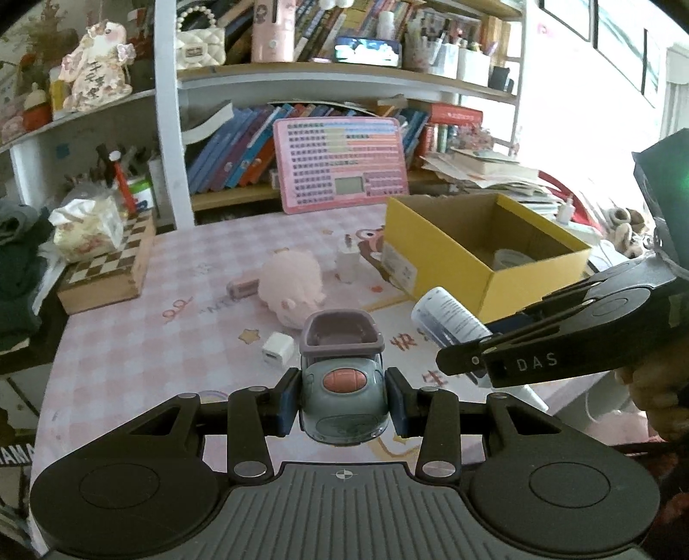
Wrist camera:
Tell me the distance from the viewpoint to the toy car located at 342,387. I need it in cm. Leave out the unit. 11.9
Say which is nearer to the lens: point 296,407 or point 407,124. point 296,407
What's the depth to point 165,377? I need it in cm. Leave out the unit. 31.1
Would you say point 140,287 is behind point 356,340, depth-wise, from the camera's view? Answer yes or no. Yes.
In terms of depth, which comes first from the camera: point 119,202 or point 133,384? point 133,384
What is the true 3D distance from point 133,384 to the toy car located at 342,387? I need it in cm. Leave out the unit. 30.4
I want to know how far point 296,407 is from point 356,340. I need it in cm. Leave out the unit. 4.1
